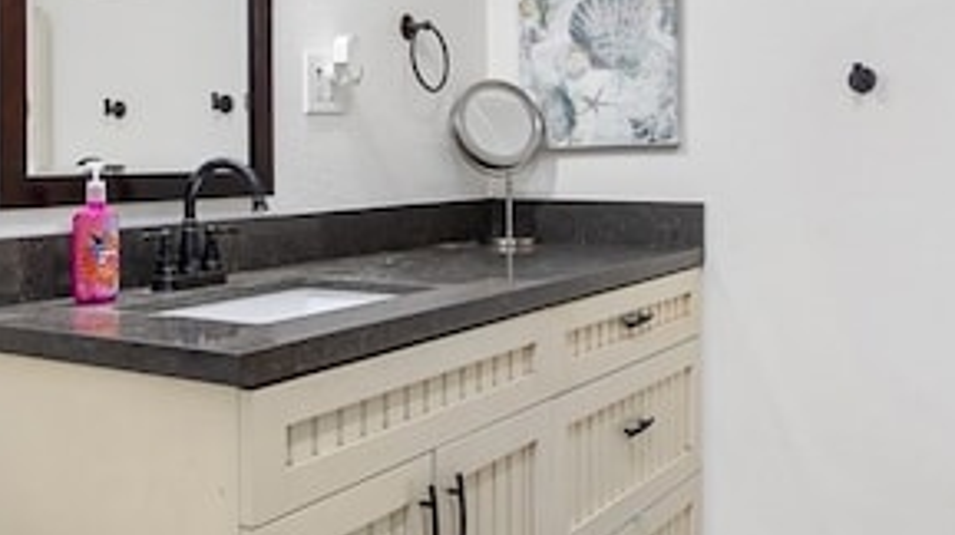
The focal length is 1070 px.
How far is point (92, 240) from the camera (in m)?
1.663
